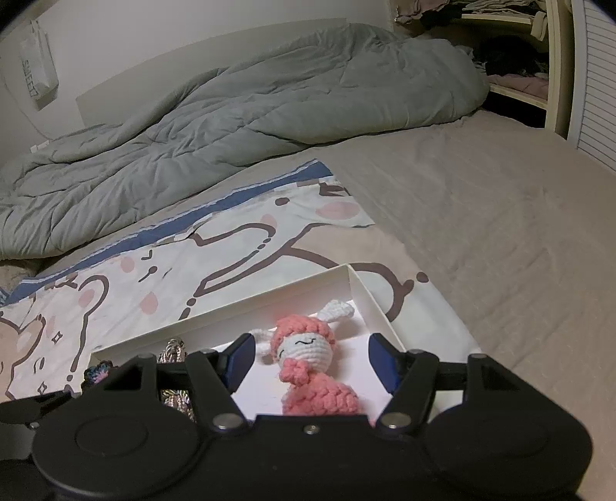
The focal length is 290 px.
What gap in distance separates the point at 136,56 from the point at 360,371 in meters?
1.258

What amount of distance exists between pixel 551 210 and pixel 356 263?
36.8cm

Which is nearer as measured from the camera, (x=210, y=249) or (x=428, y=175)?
(x=210, y=249)

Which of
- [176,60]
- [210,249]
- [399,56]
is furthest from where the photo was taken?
[176,60]

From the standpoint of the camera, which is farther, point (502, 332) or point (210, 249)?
point (210, 249)

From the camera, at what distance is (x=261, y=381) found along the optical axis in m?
0.248

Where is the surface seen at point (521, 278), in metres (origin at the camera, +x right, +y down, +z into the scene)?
(0.259, 0.013, 0.290)

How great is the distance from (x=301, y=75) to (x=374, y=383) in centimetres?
88.6

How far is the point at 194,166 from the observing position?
60.6 centimetres

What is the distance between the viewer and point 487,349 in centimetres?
24.3

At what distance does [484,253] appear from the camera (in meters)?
0.332

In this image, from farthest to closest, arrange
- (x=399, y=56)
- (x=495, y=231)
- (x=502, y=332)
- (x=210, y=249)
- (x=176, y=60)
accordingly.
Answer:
1. (x=176, y=60)
2. (x=399, y=56)
3. (x=210, y=249)
4. (x=495, y=231)
5. (x=502, y=332)

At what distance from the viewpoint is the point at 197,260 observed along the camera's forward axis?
1.317 ft

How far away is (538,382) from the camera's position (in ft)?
0.651

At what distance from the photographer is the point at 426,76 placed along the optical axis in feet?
2.169

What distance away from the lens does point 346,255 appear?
1.107ft

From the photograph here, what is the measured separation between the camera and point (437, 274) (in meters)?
0.327

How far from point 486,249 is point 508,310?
0.099 metres

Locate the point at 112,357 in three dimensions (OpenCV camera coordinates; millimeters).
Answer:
(-230, 103, 256)

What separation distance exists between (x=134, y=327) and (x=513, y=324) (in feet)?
1.530

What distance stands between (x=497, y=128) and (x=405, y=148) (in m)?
0.333

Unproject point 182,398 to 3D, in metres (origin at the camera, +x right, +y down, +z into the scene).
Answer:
(-0.104, 0.103, 0.192)

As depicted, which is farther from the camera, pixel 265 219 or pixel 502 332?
pixel 265 219
